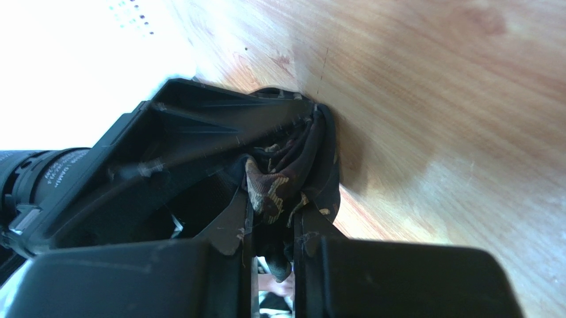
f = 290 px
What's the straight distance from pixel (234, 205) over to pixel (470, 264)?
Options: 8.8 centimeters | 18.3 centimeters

8.8 centimeters

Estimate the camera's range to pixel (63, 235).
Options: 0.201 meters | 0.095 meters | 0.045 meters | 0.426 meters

0.095 meters

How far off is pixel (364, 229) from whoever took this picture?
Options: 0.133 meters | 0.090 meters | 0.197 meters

0.197 meters

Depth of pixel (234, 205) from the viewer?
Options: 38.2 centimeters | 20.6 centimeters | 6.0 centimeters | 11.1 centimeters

11.1 centimeters

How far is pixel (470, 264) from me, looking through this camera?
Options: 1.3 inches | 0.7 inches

1.3 inches

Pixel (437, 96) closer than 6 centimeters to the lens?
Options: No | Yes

No

